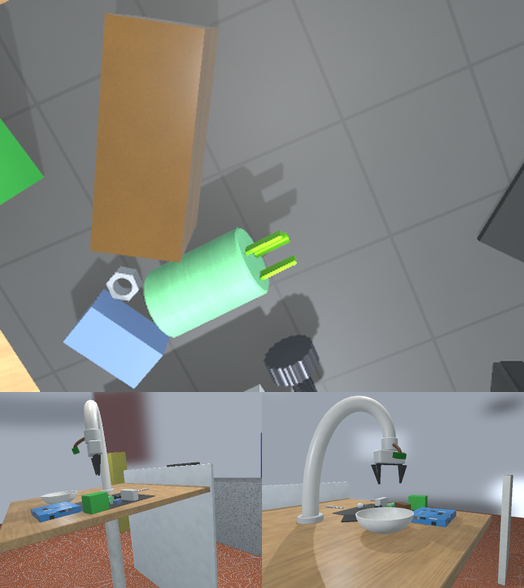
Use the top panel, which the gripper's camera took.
Compute the depth of the plug at (212,280) in camera coordinates. Report lengths in mm. Digits only.

216

Distance from the jaw tips to the nut at (120,290) along the approach axis in mm? Digits only.

124

Robot, is the bolt at (296,369) under 300 millimetres from your finger tips? Reply YES or NO.

YES

how much up/down does the arm need to go, in the gripper frame, to face the block at (151,135) straight on
Report lengths in mm. Digits only. Count down as positive.

-37

If I wanted my jaws lined up with the plug at (212,280), how far would I slide sideways in mm? Digits only. Positive means right.

-20

How far to the left or right of where the gripper is pointing is the nut at (120,290) in mm? Digits only. Count right as positive.

-66

To center the gripper on the block at (151,135), go left or right?

left

In gripper-forward terms, how far away is the block at (151,135) from the tips in mm? Digits only.

88

